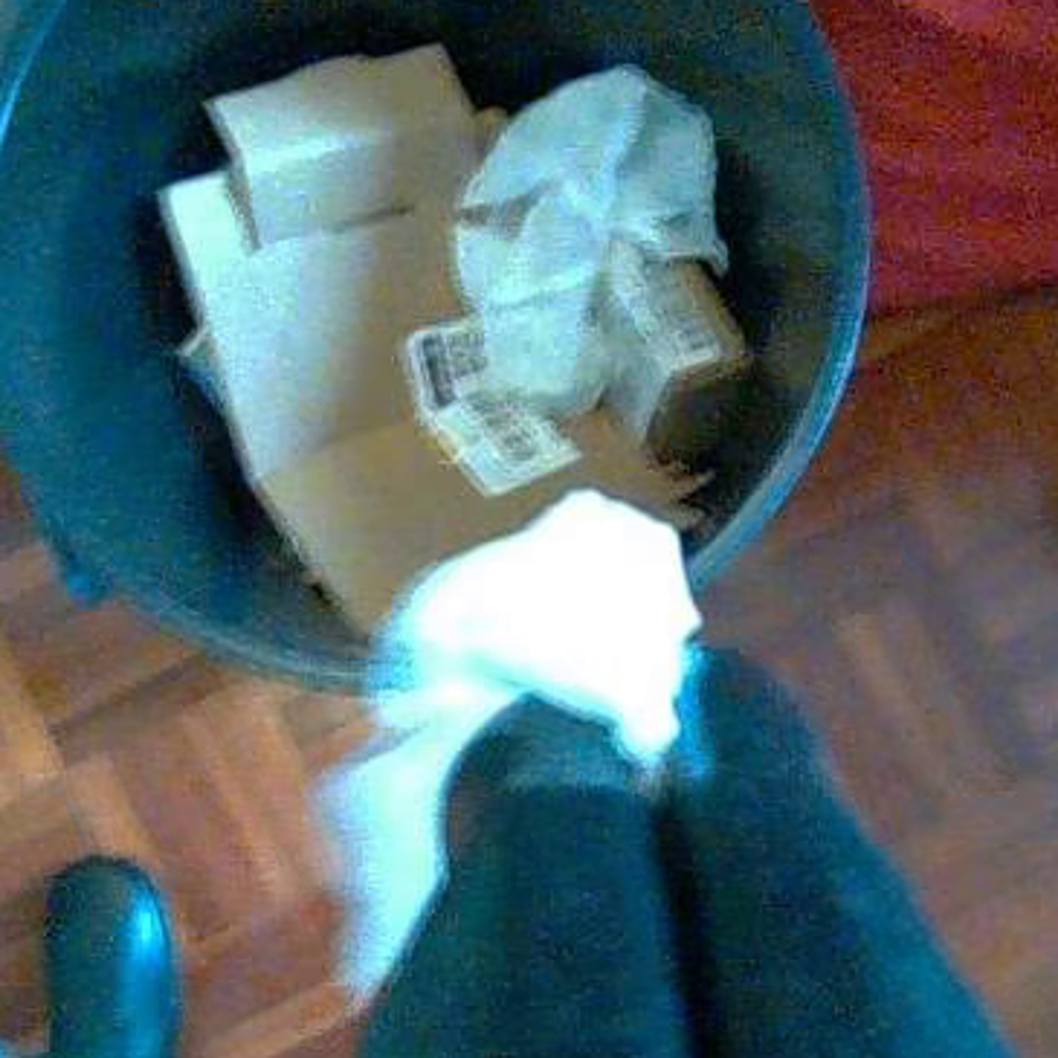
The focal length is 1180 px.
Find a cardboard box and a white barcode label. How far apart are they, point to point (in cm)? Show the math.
Cardboard box: at (340, 143), depth: about 46.4 cm
White barcode label: at (502, 442), depth: about 49.5 cm
Gap across the image: about 12.9 cm
Depth gap = 49.5 - 46.4 = 3.1 cm
Total distance = sqrt(gap across the image^2 + depth gap^2) = sqrt(12.9^2 + 3.1^2) = 13.3 cm
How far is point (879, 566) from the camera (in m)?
0.681
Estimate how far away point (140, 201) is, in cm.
47.3
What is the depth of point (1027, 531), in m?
0.682
